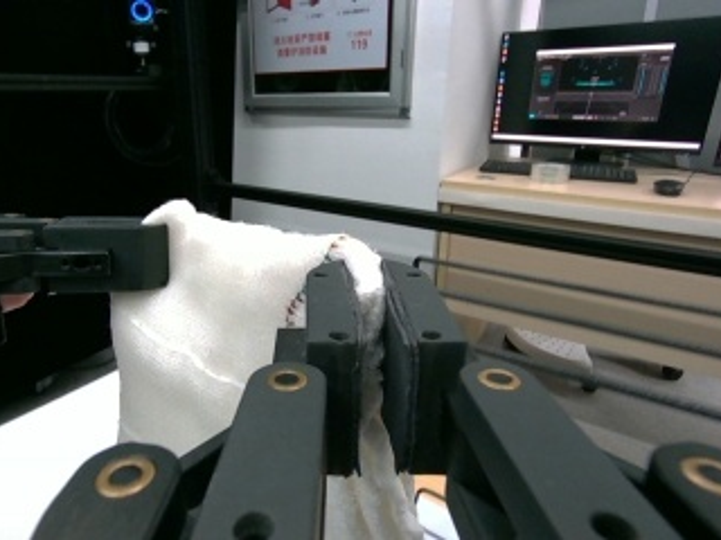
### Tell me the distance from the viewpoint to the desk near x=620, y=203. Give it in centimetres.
123.9 cm, roughly.

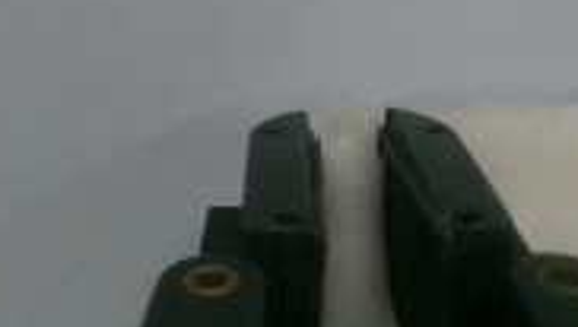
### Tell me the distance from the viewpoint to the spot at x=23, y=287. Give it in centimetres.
10.8 cm, roughly.

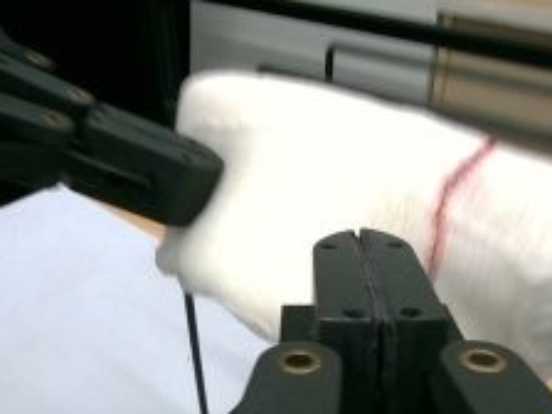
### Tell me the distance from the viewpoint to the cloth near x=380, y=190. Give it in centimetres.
13.9 cm, roughly.

